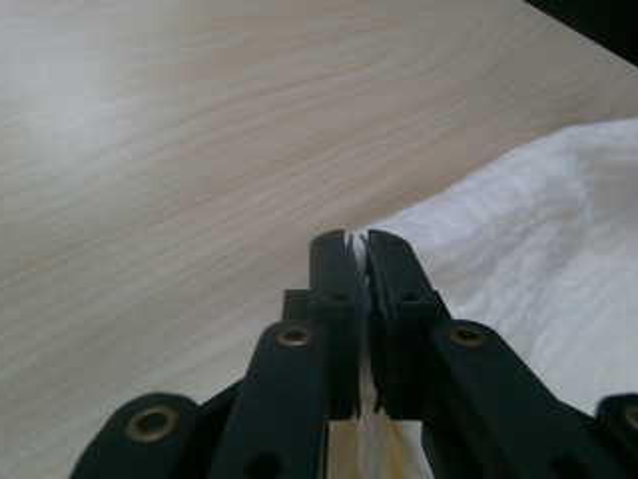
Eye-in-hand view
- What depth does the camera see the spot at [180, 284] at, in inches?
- around 6.3 inches
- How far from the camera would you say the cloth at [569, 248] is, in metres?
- around 0.212 metres
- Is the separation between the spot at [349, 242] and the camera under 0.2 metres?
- yes
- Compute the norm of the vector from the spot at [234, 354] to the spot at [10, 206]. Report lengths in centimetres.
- around 10.4 centimetres
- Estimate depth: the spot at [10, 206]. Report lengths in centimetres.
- around 16.2 centimetres
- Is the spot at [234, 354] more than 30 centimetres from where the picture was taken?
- no
